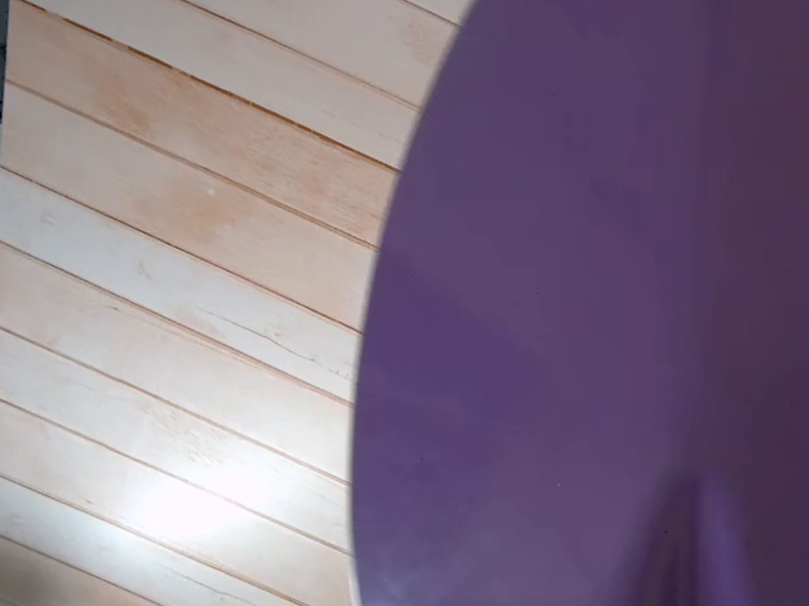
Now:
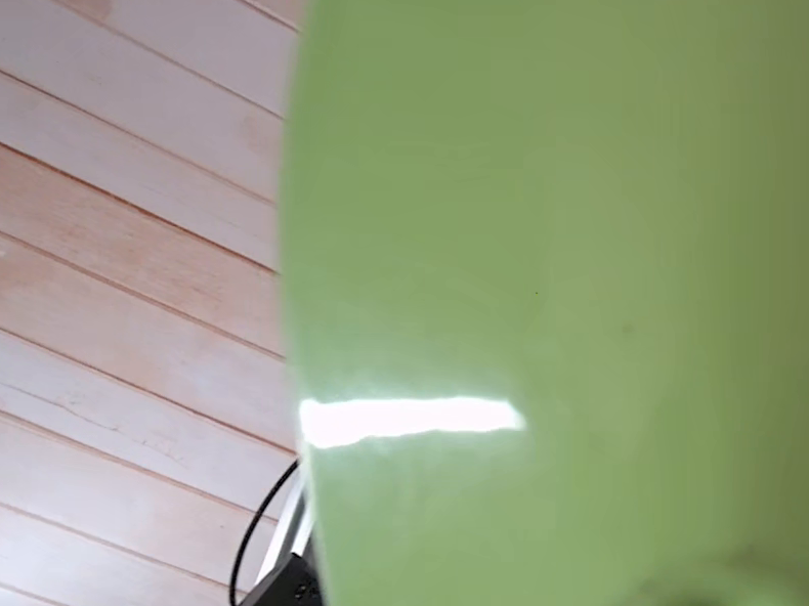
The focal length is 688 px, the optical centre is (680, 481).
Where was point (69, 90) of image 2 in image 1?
[253, 17]
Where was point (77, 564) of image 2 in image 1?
[291, 486]
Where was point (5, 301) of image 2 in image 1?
[218, 238]
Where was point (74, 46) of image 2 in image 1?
out of view
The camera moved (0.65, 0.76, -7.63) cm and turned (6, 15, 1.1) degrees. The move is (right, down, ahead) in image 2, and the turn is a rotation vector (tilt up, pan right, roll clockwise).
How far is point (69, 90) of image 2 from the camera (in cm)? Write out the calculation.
Match in image 1: (253, 17)
Lens distortion: small, but non-square pixels can throw off triangulation
Depth by eye ≈ 56.5 cm
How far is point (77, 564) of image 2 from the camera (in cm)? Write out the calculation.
Match in image 1: (291, 486)
Lens distortion: small
Corrected for the turn = (291, 486) rotated by (-6, -15, -1.1) degrees = (0, 579)
Disparity in x = 0 - 77 = -77 px
Pixels from centre = 0 - 680 = -680 px
Depth = (focal length × move right - pixels from centre × move ahead) / disparity = (688 × 0.65 - (-680) × (-7.63)) / (-77) = (447.2 - 5188.4) / (-77) = -4741.2 / (-77) = 61.6 cm
